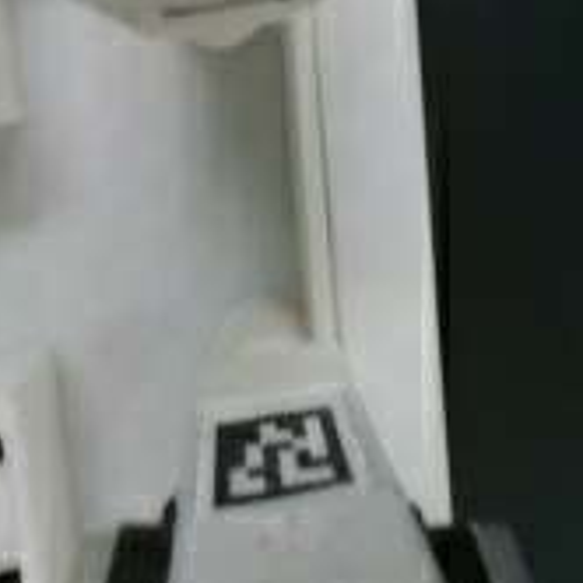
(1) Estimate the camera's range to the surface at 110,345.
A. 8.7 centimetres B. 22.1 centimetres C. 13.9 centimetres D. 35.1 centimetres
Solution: C
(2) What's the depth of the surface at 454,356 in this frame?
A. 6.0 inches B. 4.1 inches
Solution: A
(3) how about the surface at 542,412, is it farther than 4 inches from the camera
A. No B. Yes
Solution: B
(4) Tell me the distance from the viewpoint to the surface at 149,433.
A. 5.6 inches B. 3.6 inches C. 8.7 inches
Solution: A
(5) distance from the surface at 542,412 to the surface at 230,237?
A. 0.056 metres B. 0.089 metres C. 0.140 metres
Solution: B
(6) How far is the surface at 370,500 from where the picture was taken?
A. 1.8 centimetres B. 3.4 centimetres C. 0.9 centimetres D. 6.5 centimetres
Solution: D
